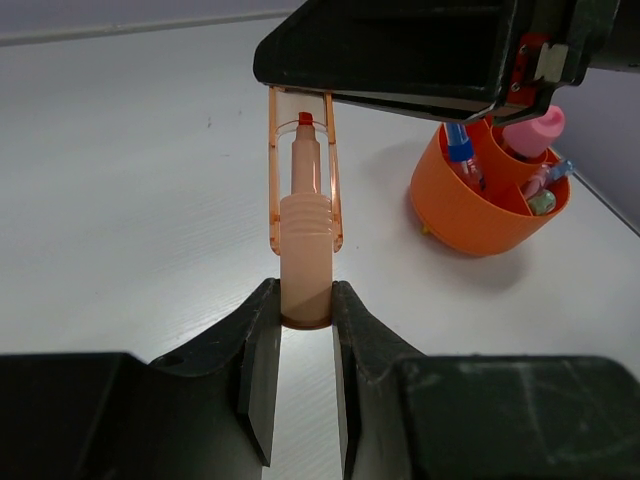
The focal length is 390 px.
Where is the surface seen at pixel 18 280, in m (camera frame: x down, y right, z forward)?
(0.028, -0.245, 0.311)

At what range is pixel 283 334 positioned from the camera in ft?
1.118

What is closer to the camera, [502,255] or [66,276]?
[66,276]

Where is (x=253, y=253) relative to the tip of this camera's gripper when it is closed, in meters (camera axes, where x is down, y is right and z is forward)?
(-0.009, -0.061, 0.227)

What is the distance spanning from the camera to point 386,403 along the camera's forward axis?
46 millimetres

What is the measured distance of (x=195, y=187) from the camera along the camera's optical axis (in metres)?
0.401

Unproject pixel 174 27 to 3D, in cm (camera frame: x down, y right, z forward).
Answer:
(-30.5, -20.8, 54.3)

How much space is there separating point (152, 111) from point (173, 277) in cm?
21.6

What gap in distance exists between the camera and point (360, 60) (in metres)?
0.122

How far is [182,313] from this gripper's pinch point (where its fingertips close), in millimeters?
216

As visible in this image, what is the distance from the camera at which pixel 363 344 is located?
8.5 centimetres

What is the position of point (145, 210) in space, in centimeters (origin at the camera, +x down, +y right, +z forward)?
(-3.4, -17.0, 37.3)

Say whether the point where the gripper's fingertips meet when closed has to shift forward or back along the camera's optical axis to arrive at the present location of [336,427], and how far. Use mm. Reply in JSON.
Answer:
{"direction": "forward", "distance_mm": 160}

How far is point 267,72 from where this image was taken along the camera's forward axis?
13.0cm

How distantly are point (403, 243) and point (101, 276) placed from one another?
0.294 m

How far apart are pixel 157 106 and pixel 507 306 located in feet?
1.482

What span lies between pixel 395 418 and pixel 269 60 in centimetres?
12.1

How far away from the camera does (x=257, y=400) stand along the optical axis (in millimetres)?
92

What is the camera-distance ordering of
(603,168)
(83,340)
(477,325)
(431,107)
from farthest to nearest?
(603,168)
(477,325)
(83,340)
(431,107)

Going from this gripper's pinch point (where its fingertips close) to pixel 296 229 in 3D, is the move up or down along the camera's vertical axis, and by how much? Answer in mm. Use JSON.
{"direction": "up", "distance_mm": 22}

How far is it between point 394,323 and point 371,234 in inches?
4.00

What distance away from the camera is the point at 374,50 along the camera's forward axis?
12.0 cm

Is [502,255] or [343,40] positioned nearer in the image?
[343,40]

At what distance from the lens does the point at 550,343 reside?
404 mm

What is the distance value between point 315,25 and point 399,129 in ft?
1.420

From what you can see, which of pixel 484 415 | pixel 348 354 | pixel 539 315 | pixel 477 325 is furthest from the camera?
pixel 539 315

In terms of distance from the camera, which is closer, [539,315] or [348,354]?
[348,354]
